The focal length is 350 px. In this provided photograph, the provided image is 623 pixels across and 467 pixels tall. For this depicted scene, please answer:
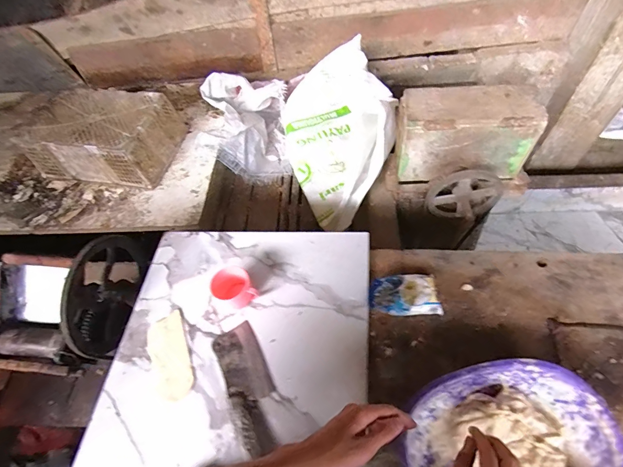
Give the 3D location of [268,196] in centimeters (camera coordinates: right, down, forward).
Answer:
(-17.3, -15.1, 143.0)

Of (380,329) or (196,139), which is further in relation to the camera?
(196,139)

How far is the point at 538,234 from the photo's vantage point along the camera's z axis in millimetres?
1684

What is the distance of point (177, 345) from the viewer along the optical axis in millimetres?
700

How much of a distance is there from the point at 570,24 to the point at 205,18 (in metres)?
1.568

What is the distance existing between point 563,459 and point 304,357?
1.404ft

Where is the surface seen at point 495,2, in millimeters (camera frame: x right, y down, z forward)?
(762, -955, 1424)

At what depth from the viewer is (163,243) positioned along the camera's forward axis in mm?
855

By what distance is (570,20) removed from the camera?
1474 mm

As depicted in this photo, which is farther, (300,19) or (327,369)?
(300,19)

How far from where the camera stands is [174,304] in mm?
759

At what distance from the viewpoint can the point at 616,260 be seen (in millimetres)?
683

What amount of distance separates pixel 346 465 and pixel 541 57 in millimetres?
1854

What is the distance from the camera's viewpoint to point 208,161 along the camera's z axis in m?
1.319

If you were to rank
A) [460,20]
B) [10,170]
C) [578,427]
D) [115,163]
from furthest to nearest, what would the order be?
1. [460,20]
2. [10,170]
3. [115,163]
4. [578,427]

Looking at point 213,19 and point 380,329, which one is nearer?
point 380,329

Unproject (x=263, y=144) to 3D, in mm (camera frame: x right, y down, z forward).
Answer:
(-203, -379, 1512)

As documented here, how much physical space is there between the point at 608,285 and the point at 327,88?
113.3cm

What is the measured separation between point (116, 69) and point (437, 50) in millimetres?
1480

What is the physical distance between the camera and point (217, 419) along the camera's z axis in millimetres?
620

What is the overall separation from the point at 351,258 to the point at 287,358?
244 mm

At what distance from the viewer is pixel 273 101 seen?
1538 millimetres

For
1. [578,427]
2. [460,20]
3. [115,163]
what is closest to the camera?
[578,427]
